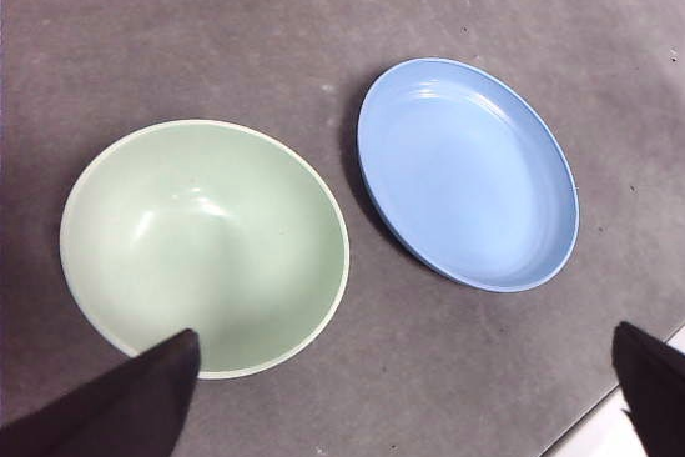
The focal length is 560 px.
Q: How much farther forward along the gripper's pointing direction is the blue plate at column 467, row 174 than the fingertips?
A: 0.326 meters
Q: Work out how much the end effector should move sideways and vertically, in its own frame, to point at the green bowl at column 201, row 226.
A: left by 0.122 meters, then down by 0.057 meters
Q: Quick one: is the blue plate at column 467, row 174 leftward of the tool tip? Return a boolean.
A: false
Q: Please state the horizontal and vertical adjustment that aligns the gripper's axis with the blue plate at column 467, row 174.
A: right by 0.046 meters, then down by 0.063 meters
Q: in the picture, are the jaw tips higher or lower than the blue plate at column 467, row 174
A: lower
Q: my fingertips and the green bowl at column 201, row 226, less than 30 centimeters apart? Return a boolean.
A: true
